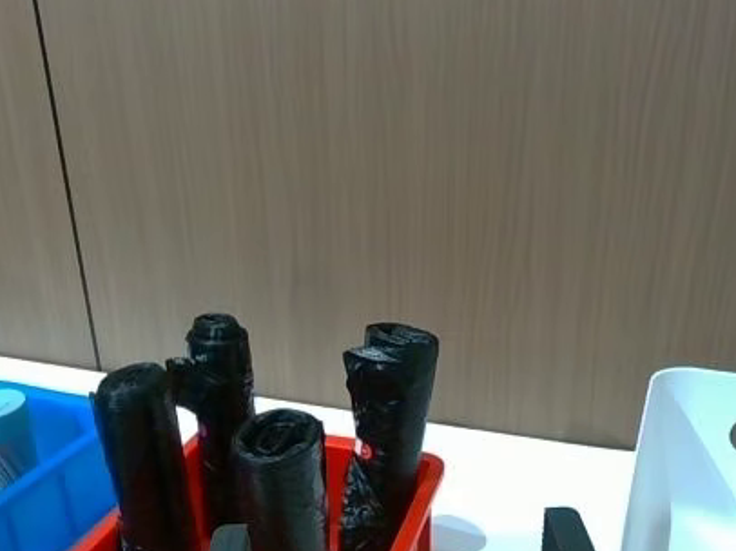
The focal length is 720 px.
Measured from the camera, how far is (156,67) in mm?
640

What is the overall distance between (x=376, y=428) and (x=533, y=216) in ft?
0.773

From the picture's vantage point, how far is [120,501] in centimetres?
38.3

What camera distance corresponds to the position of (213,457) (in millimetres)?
470

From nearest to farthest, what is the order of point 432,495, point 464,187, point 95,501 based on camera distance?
point 432,495, point 95,501, point 464,187

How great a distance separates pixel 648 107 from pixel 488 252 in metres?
0.163

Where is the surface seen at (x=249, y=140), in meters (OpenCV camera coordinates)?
(-0.103, -0.117, 0.631)

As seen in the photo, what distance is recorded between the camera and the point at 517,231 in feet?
1.896

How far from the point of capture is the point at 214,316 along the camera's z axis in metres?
0.468

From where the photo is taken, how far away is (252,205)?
0.650m

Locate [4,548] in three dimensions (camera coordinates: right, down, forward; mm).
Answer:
(-227, 170, 437)

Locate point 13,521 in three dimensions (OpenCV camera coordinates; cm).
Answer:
(-22.3, 15.5, 44.2)

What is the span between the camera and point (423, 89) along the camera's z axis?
0.568 metres

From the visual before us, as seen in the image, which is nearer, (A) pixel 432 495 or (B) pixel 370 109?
(A) pixel 432 495

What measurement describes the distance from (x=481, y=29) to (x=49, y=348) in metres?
0.564

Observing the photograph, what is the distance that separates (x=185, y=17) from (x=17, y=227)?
0.297m

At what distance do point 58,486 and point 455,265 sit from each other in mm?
345

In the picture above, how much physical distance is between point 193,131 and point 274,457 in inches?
16.25

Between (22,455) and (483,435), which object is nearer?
(22,455)

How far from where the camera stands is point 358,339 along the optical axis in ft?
2.151

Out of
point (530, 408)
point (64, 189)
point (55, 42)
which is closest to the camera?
point (530, 408)

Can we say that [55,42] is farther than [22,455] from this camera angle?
Yes

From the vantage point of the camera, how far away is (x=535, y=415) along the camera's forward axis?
2.043ft
